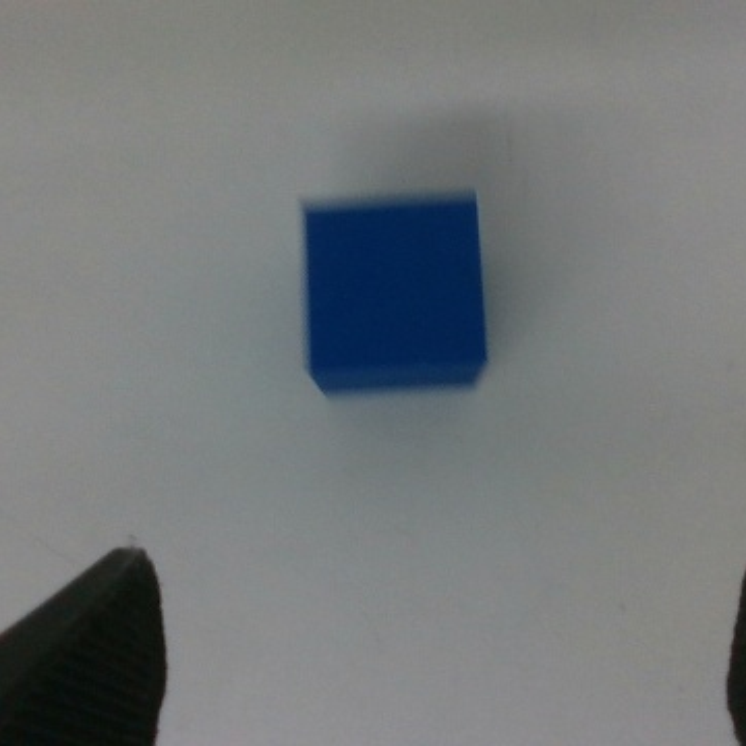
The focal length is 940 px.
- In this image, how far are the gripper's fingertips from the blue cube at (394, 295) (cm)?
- About 14 centimeters.
